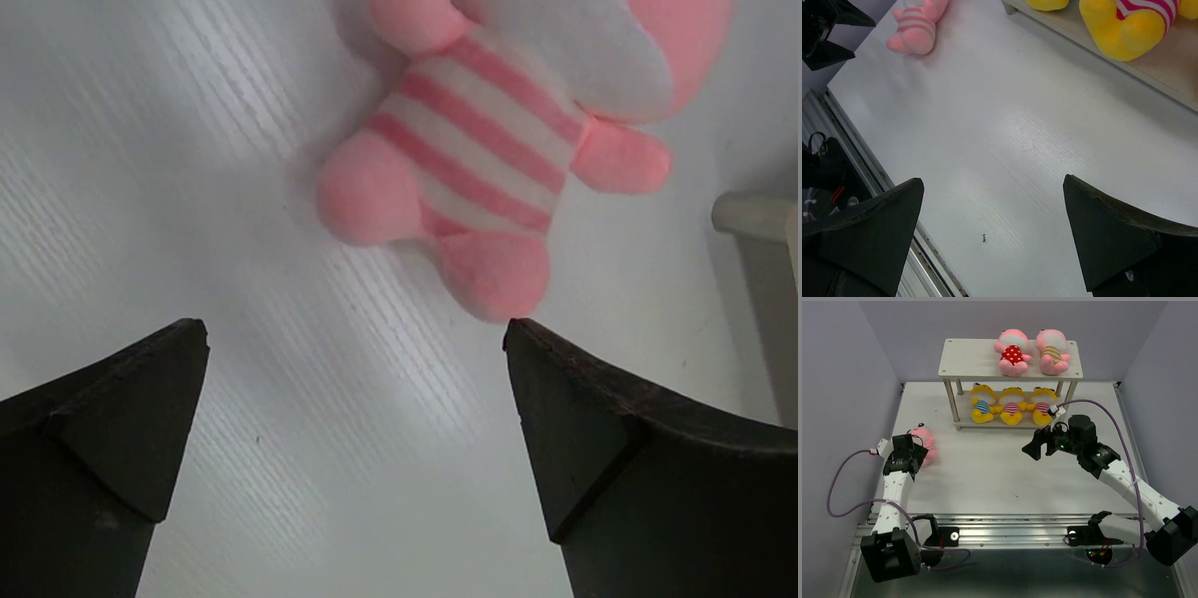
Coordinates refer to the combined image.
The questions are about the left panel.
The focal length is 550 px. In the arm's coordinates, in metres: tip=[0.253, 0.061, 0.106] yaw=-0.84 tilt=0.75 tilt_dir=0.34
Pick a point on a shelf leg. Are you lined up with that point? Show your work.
Shelf leg: pixel (760, 212)
Where the gripper would land if lowered vertically: (289, 262)
Offset right in the picture ≈ 0.251 m
Offset up in the picture ≈ 0.014 m
Picture right, in the arm's axes = (cos(yaw), sin(yaw)) = (cos(-0.84), sin(-0.84)) = (0.667, -0.745)
Picture up, in the arm's axes = (-sin(yaw), cos(yaw)) = (0.745, 0.667)
Move = offset right × picture right + offset up × picture up = 0.251 × (0.667, -0.745) + 0.014 × (0.745, 0.667) = (0.178, -0.178) m
Target = tip + move = (0.253, 0.061) + (0.178, -0.178) = (0.431, -0.117) m
Distance to move = √(0.178² + (-0.178)²) = 0.252 m
Lined up (within 0.02 m)? 0.252 ≥ 0.02, so no
